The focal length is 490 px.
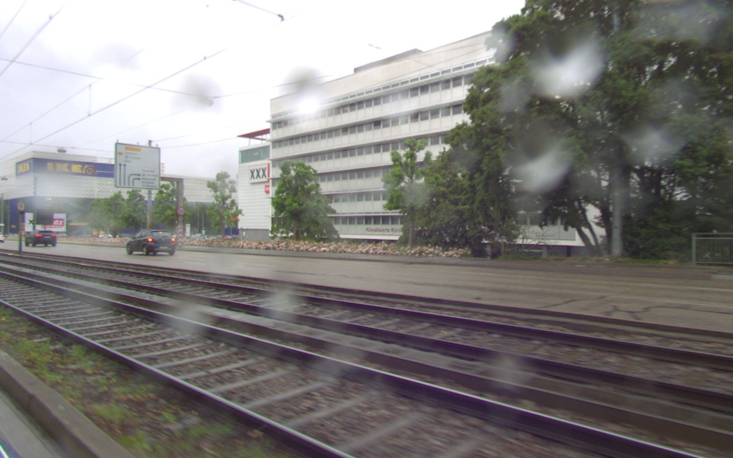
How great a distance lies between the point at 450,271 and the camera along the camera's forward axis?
685 inches

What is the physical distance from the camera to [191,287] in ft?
46.1

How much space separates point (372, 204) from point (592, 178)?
52.4 metres

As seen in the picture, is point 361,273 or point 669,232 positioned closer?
point 361,273

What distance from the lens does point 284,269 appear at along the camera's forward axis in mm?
18552

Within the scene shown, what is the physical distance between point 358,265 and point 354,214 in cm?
5458

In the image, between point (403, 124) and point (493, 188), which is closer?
point (493, 188)

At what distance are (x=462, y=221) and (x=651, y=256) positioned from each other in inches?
954

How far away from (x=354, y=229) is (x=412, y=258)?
4791 centimetres

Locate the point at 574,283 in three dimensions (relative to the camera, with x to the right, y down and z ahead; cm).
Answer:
(565, 144, 1307)

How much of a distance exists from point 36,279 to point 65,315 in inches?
333

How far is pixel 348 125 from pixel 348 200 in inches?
439

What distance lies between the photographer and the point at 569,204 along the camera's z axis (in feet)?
71.1

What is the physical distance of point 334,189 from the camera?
258 ft

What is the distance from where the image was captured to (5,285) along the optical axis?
15.2m

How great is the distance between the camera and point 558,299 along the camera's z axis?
980cm

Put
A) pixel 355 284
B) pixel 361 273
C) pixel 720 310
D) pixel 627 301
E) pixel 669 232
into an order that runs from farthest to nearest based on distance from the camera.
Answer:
pixel 669 232 > pixel 361 273 > pixel 355 284 > pixel 627 301 > pixel 720 310

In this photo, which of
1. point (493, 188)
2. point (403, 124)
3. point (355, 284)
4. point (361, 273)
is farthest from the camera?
point (403, 124)

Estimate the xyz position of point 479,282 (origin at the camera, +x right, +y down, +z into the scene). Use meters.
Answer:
(3.12, 1.43, 13.35)

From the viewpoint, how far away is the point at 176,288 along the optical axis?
1414 cm

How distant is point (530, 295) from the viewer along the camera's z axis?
34.6 ft

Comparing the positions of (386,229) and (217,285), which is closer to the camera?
(217,285)

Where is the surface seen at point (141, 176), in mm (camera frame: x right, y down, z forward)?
(-18312, -4173, 41381)
